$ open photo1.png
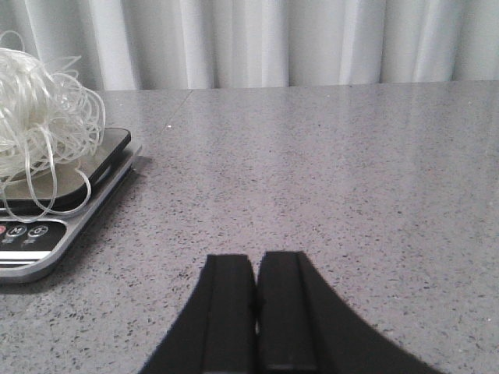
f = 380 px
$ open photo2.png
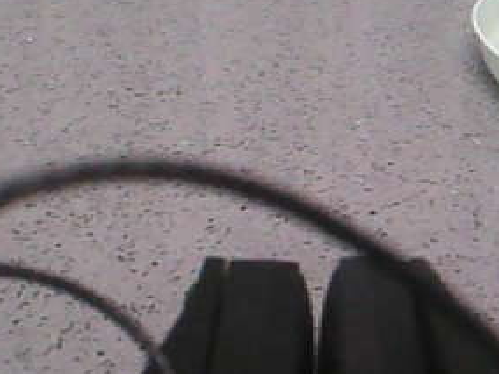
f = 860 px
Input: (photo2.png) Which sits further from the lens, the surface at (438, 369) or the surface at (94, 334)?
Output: The surface at (94, 334).
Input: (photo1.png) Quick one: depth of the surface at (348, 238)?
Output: 27.0 cm.
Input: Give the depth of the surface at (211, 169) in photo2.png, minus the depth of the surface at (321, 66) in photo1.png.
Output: -41.0 cm.
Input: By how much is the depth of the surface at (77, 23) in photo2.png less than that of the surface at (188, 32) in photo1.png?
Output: 22.5 cm.
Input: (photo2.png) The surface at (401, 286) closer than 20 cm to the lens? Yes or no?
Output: Yes.
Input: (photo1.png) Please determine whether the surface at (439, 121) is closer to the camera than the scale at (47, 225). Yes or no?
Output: No.
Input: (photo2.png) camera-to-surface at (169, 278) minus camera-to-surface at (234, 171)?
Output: -4.7 cm.
